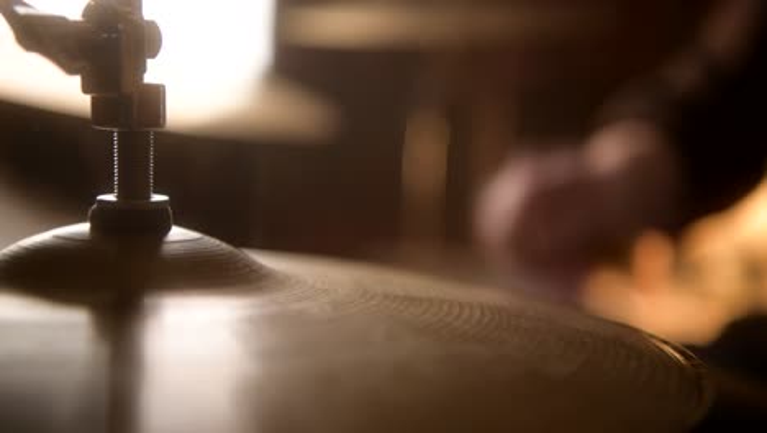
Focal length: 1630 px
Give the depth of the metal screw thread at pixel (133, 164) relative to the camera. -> 56 cm.
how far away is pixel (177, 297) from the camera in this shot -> 51 cm.
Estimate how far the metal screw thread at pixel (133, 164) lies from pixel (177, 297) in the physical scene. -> 7 cm.
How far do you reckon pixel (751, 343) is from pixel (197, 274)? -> 39 cm.
